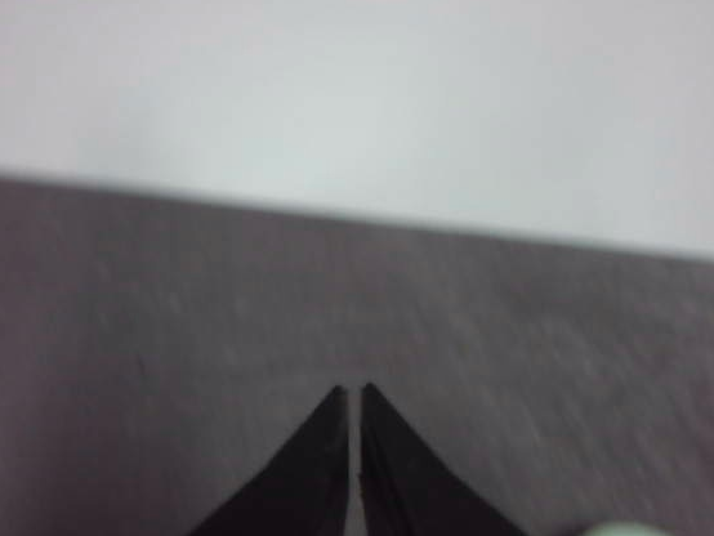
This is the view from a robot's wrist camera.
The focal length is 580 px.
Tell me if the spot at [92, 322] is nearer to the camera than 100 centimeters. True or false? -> True.
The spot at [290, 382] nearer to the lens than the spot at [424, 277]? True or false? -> True.
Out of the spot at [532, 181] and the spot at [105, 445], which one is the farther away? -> The spot at [532, 181].
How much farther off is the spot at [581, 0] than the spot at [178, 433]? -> 23.3 centimeters.
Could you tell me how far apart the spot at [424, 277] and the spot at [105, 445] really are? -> 43.4 centimeters.
